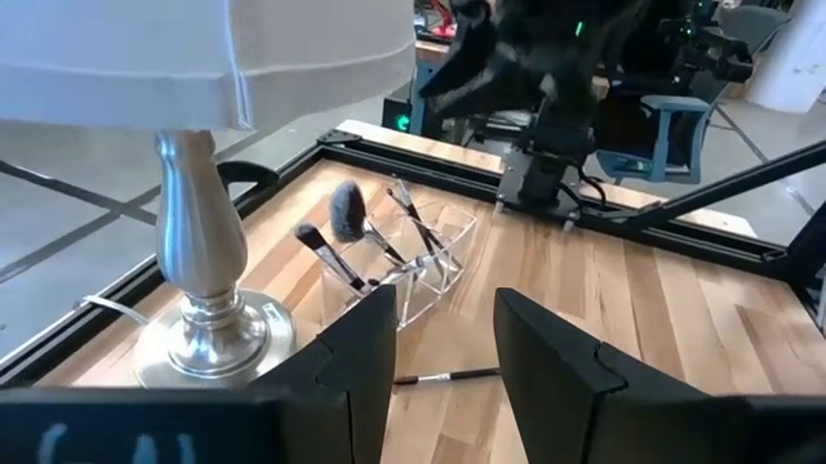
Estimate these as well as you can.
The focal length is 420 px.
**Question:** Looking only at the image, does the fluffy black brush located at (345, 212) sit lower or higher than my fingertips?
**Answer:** higher

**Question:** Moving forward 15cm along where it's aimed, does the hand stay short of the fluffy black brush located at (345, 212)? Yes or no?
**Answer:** yes

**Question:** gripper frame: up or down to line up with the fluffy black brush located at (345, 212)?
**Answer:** down

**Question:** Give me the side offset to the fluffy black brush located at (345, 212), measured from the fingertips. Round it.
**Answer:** 7cm left

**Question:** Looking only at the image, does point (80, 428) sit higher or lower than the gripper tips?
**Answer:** lower

